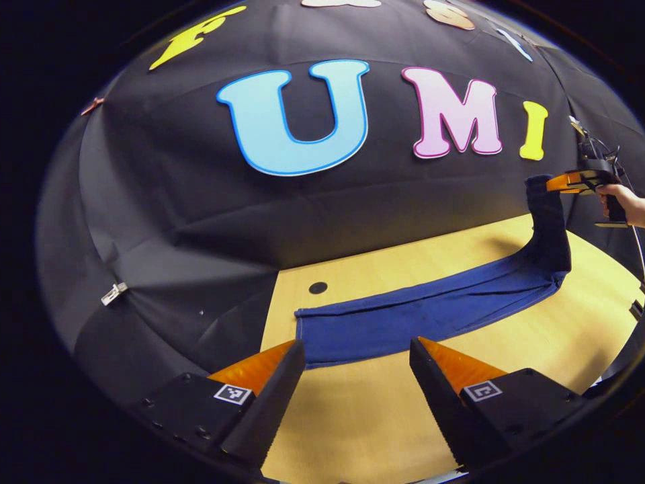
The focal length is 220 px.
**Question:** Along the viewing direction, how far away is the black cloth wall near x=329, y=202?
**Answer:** Approximately 54.5 centimetres.

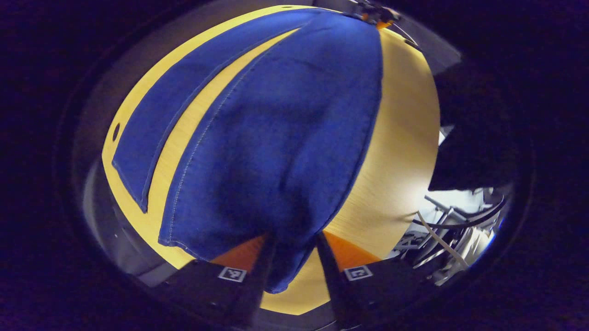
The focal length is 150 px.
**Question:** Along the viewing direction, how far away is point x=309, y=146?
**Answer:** Approximately 14.5 centimetres.

